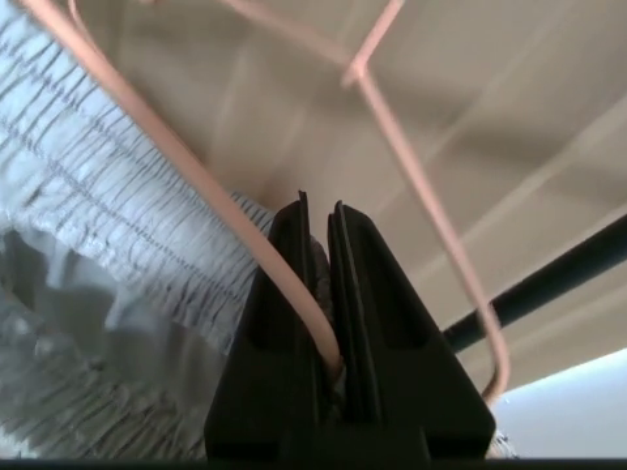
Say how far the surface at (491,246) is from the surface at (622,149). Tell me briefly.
Around 8.4 in, point to point.
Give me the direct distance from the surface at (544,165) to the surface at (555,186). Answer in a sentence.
It's about 2.2 in.
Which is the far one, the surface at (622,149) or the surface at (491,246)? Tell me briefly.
Farther: the surface at (491,246)
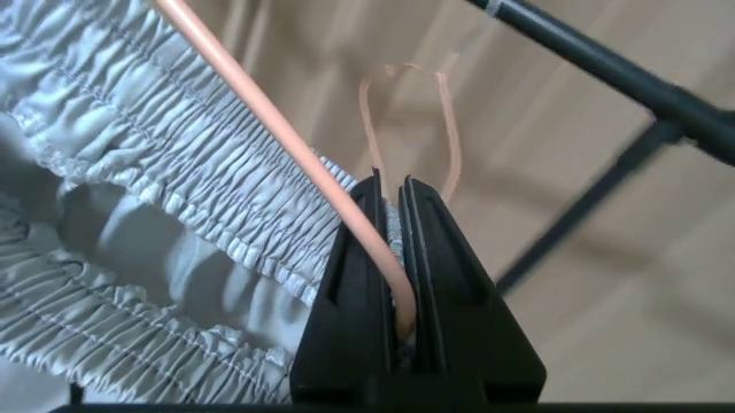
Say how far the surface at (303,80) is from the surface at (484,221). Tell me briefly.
Around 16.3 in, point to point.
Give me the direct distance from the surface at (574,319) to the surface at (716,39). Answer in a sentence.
It's about 17.6 in.
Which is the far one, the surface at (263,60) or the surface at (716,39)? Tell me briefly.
Farther: the surface at (263,60)
